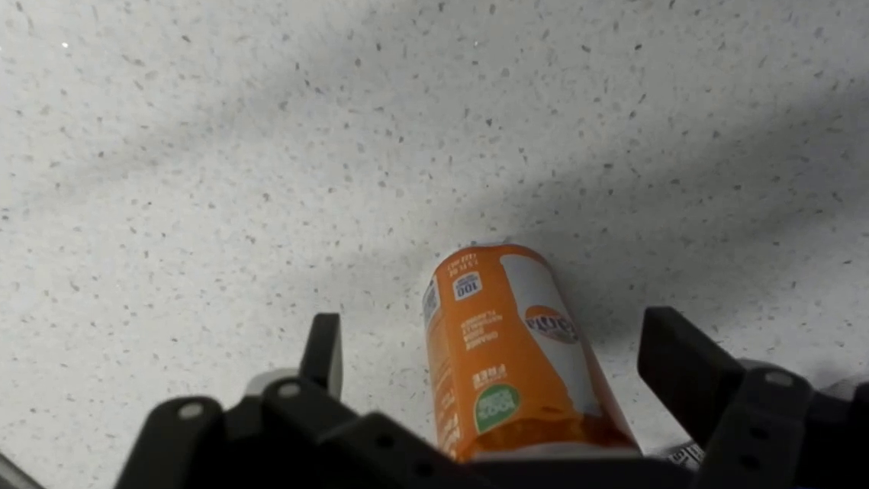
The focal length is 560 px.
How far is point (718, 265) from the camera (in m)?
0.234
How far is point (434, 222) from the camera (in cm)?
22.2
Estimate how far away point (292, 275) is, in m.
0.234
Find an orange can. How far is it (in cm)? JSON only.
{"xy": [521, 391], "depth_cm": 15.4}
